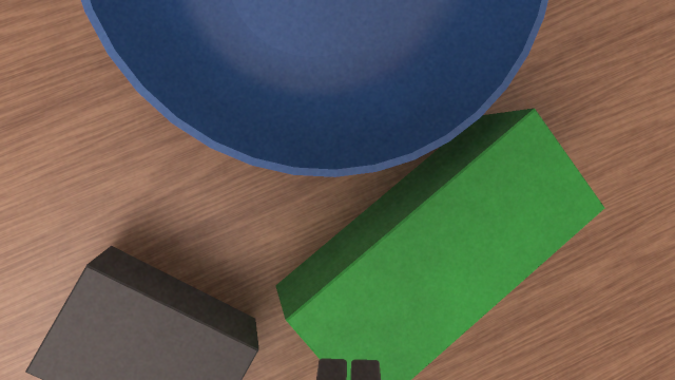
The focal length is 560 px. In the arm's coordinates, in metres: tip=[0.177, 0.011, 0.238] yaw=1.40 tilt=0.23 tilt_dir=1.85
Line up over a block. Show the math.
Block: pixel (440, 247)
Where the gripper would land: (295, 265)
Error right in the picture ≈ 0.054 m
Error up in the picture ≈ 0.018 m
Picture right, in the arm's axes = (cos(yaw), sin(yaw)) = (cos(1.40), sin(1.40)) = (0.170, 0.985)
Picture up, in the arm's axes = (-sin(yaw), cos(yaw)) = (-0.985, 0.170)
Move = error right * picture right + error up * picture up = 0.054 * (0.170, 0.985) + 0.018 * (-0.985, 0.170) = (-0.009, 0.056) m
Target = tip + move = (0.177, 0.011) + (-0.009, 0.056) = (0.168, 0.067) m
Distance to move = sqrt((-0.009)^2 + 0.056^2) = 0.057 m
Lined up before moving (within 0.02 m)? 0.057 >= 0.02, so no
